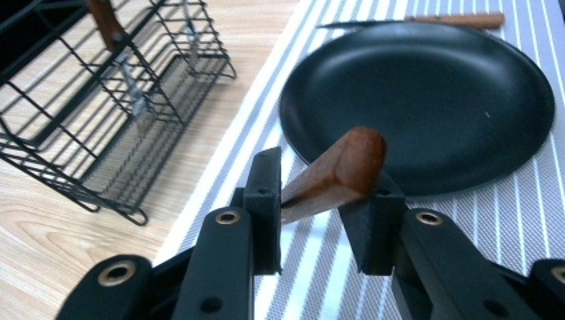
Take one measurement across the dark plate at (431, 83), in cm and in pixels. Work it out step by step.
Physical span ≈ 20.8 cm
Edges: (299, 65), (539, 145)
Apparent span = sqrt((539 - 299)^2 + (145 - 65)^2) = 253 px
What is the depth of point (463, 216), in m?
0.202
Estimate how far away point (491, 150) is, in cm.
21.1
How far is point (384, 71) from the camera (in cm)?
29.1
